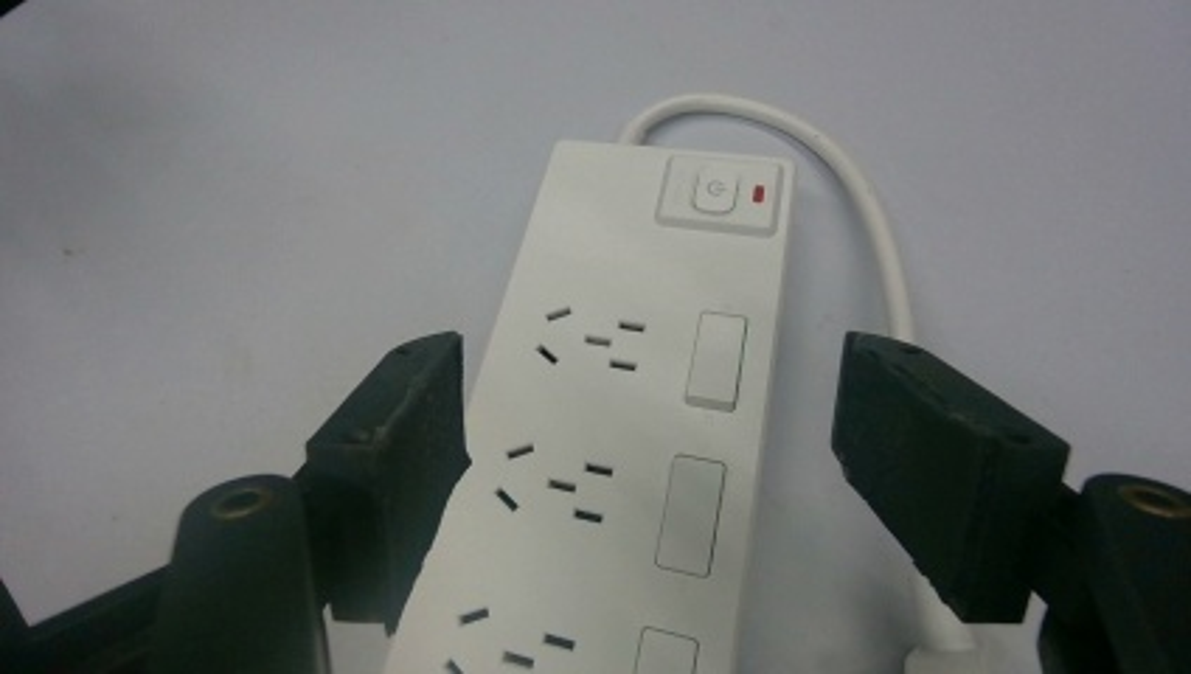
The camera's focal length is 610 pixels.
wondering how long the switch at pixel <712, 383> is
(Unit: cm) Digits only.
2.8

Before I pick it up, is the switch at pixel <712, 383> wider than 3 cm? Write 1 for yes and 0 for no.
0

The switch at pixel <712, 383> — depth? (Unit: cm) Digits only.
17.2

